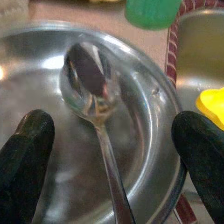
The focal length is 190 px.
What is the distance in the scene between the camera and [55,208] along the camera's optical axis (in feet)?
0.32

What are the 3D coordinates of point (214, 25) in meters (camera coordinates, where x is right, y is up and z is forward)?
(0.147, 0.125, 0.275)

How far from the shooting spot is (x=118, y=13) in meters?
0.23

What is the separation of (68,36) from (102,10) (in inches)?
4.20

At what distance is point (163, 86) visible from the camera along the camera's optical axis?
0.13 metres

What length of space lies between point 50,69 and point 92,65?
0.144 feet

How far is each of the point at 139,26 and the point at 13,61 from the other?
0.14 metres

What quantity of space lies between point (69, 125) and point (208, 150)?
87mm

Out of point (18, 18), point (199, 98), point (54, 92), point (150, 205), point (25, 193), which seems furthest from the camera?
point (199, 98)

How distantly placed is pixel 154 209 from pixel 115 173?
2.3 centimetres

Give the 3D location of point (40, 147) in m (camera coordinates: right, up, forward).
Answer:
(-0.030, -0.015, 0.076)

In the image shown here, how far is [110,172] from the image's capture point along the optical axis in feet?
0.30

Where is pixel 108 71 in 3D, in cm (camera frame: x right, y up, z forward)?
(-0.2, 2.7, 12.4)

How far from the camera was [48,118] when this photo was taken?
0.296 feet

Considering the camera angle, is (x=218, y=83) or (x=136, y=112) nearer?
(x=136, y=112)

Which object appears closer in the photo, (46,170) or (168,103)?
(46,170)

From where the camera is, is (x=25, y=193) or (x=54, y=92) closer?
(x=25, y=193)

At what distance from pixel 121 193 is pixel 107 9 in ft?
0.71

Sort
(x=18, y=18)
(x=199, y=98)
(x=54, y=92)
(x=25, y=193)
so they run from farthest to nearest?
1. (x=199, y=98)
2. (x=18, y=18)
3. (x=54, y=92)
4. (x=25, y=193)

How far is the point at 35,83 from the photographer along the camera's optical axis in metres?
0.14

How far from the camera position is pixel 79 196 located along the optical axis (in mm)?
101

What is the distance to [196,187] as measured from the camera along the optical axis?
0.08 meters

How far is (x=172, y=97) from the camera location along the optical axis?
0.13 m
